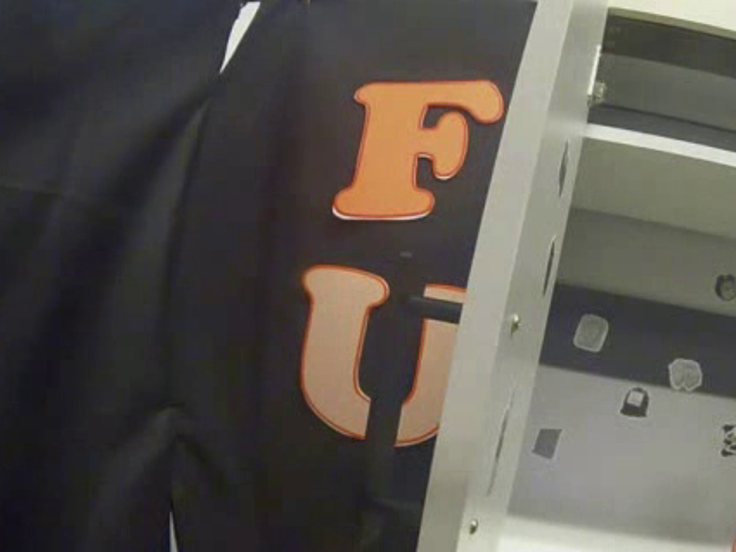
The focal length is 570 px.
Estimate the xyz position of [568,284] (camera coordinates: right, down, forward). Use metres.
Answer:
(0.255, 0.011, 0.673)

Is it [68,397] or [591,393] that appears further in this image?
[68,397]

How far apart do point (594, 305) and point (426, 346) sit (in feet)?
1.044

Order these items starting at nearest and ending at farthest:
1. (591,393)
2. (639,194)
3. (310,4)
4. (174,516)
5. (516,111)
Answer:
(516,111) → (639,194) → (591,393) → (174,516) → (310,4)

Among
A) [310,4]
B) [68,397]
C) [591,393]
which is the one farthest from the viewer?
[310,4]

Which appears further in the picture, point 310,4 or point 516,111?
point 310,4

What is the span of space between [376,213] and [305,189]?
0.155 m

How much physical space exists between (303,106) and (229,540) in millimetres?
959

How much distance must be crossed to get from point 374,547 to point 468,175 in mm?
761

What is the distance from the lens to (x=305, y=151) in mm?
1037

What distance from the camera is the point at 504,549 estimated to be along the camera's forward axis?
18.37 inches

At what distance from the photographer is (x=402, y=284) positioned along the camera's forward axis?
0.924 meters

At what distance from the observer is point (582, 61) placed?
29.5cm

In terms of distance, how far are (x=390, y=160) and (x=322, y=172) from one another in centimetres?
13.0

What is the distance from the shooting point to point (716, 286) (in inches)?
23.99

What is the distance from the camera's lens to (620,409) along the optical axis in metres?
0.630

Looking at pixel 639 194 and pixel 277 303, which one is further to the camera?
pixel 277 303

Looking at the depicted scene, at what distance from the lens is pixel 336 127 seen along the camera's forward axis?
3.376 feet

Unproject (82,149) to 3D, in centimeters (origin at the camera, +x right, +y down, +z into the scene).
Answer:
(-47.5, -23.3, 79.3)

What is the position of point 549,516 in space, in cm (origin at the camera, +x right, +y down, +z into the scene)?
(20.8, 33.5, 59.0)

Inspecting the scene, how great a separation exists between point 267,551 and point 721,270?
973 millimetres

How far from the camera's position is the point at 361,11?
3.615 ft

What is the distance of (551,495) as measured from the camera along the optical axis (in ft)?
2.115
